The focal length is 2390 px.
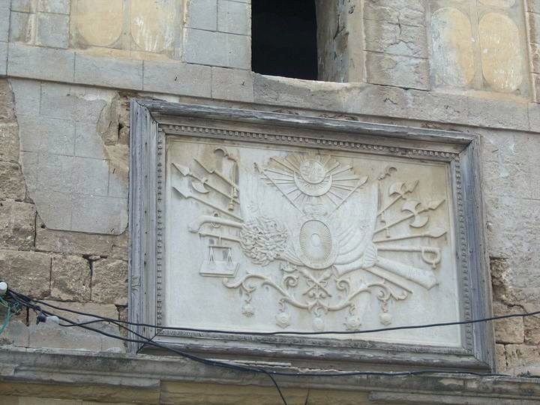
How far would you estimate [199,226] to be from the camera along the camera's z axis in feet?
44.7

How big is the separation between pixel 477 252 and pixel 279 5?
4.99m

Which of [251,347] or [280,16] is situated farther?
[280,16]

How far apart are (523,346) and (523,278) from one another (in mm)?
449

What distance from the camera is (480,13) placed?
15.4 metres

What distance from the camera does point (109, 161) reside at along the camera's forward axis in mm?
13584

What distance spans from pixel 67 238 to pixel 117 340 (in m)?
0.65

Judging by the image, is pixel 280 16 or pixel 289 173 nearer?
pixel 289 173

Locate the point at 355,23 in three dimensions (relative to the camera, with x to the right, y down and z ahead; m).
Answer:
(0.54, -1.12, 15.01)

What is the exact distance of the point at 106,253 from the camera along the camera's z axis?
13.3 m

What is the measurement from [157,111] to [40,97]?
687 millimetres

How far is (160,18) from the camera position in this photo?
1441cm

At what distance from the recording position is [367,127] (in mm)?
14321

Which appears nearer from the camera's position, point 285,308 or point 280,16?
point 285,308

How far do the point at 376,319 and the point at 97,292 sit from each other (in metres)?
1.72

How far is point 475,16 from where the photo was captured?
15.4m

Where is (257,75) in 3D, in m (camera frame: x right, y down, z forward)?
(-0.07, -0.76, 14.35)

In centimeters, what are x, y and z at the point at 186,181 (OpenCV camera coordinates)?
(-48, -12, 1375)

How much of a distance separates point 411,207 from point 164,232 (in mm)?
1661

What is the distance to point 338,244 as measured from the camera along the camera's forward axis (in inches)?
549

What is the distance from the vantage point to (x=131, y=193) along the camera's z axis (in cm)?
1347
